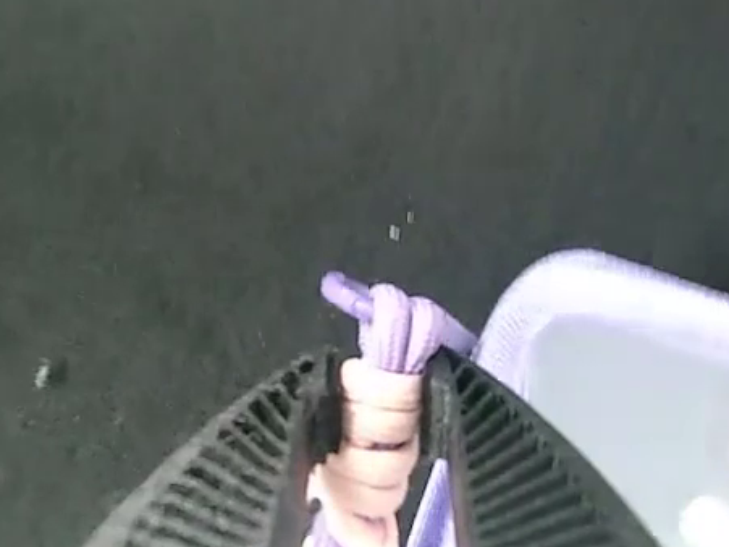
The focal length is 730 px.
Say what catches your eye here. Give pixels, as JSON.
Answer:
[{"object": "purple cord", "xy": [383, 327]}]

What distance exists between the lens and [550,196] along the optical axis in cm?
27.7

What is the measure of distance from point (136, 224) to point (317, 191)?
0.255ft

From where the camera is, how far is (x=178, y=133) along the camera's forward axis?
0.311 metres

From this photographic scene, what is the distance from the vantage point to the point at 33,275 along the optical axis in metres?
0.317

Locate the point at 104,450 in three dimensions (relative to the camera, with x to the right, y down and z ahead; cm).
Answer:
(-10.3, 7.1, 30.1)

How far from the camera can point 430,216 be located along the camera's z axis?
28.5 centimetres

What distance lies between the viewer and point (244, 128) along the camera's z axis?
1.001 ft

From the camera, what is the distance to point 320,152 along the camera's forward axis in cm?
29.7

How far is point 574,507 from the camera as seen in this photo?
3.53 inches

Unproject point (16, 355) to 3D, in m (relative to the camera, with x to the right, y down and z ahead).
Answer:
(-0.143, 0.034, 0.314)

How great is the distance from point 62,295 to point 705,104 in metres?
0.268

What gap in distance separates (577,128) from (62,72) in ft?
0.721

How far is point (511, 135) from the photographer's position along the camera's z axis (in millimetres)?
283

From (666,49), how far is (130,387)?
249mm
